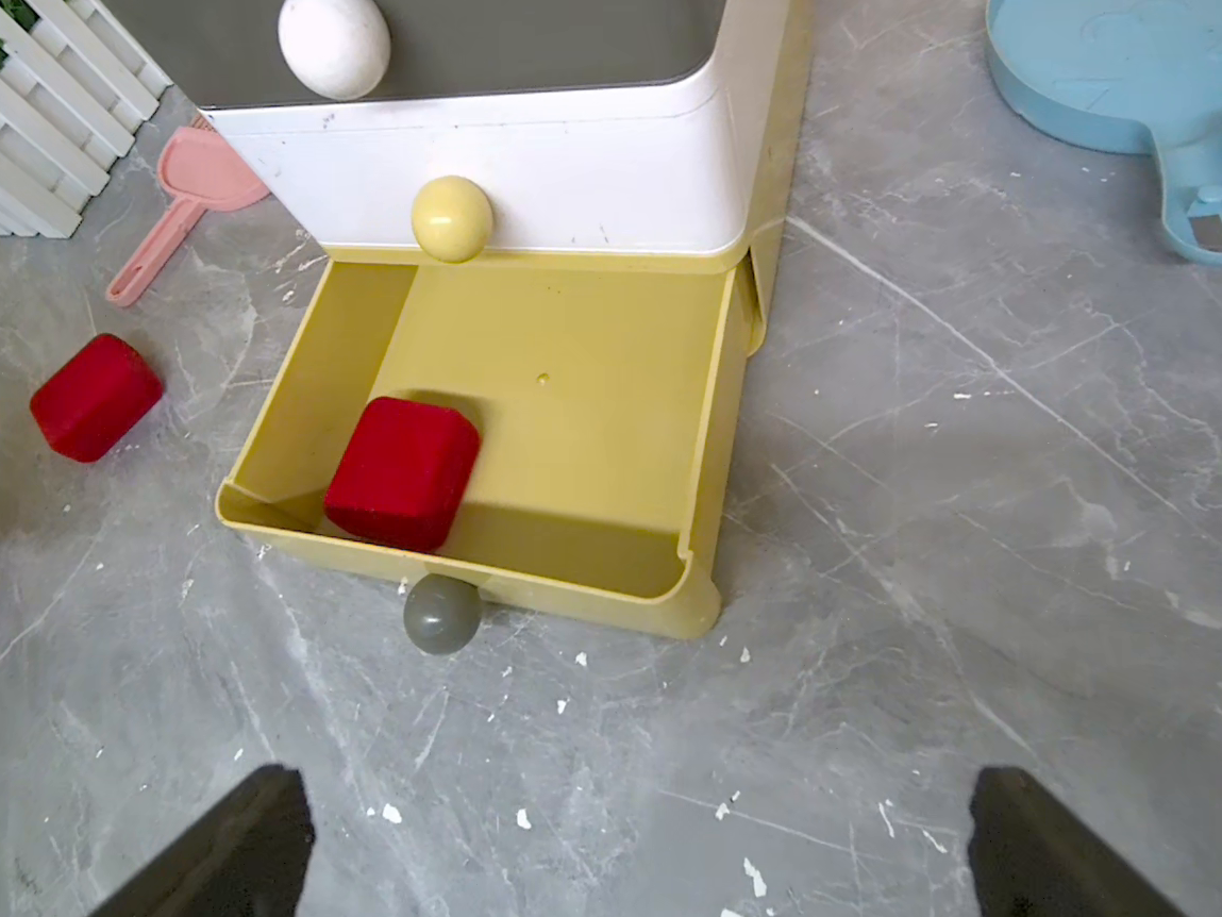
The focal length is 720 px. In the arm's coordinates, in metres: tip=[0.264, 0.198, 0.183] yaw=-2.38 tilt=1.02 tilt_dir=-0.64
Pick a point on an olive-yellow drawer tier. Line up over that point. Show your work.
Olive-yellow drawer tier: pixel (592, 367)
Spot straight below the gripper: (760, 833)
Offset right in the image ≈ -0.061 m
Offset up in the image ≈ 0.178 m
Image right, in the arm's axes = (cos(yaw), sin(yaw)) = (cos(-2.38), sin(-2.38)) = (-0.724, -0.690)
Image up, in the arm's axes = (-sin(yaw), cos(yaw)) = (0.690, -0.724)
Move = offset right × image right + offset up × image up = -0.061 × (-0.724, -0.690) + 0.178 × (0.690, -0.724) = (0.167, -0.087) m
New position = tip + move = (0.264, 0.198) + (0.167, -0.087) = (0.431, 0.111) m
Length of the move = √(0.167² + (-0.087)²) = 0.188 m
Already lined up (within 0.02 m)? 0.188 ≥ 0.02, so no
